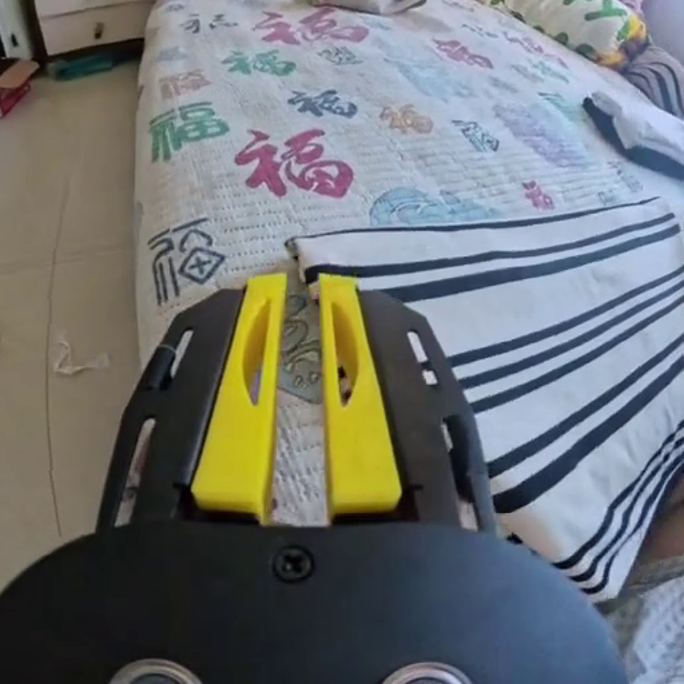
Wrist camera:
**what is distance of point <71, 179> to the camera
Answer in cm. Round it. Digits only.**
88

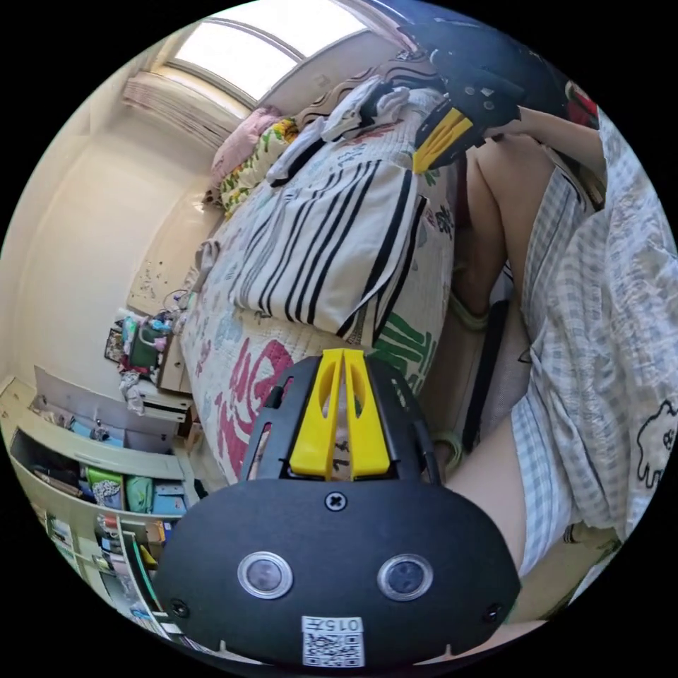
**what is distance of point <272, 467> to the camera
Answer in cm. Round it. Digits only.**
6

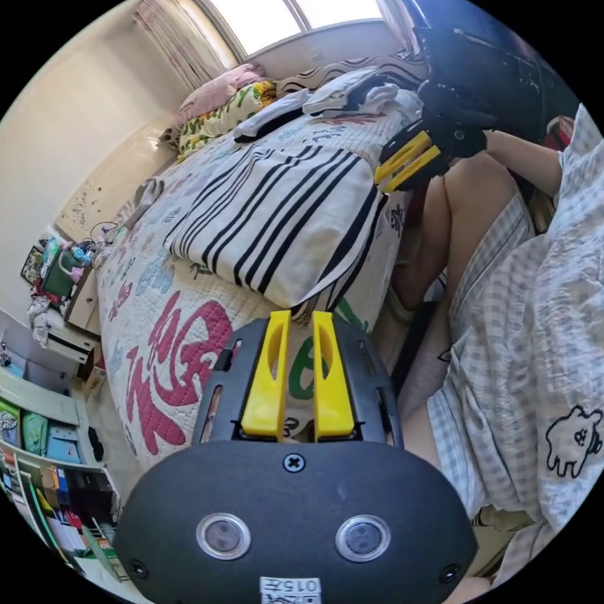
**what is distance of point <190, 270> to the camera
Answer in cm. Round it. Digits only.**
30

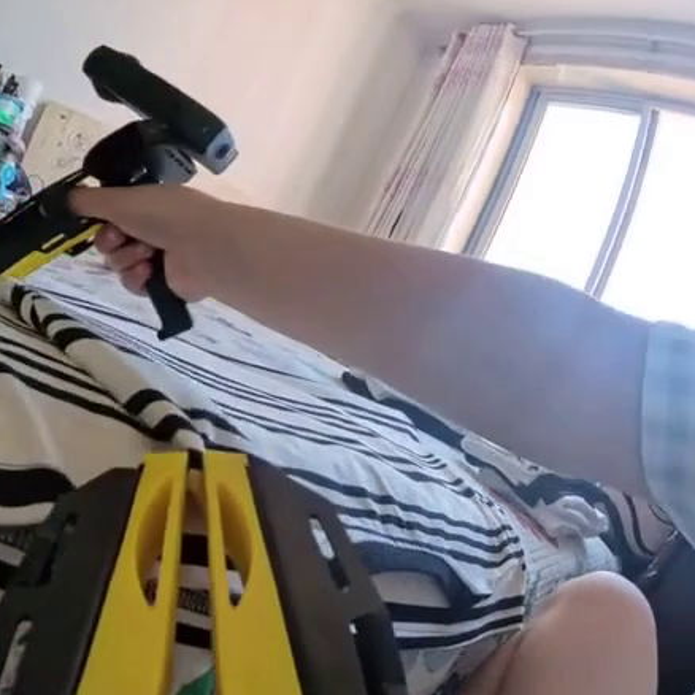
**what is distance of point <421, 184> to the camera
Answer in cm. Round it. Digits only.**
279

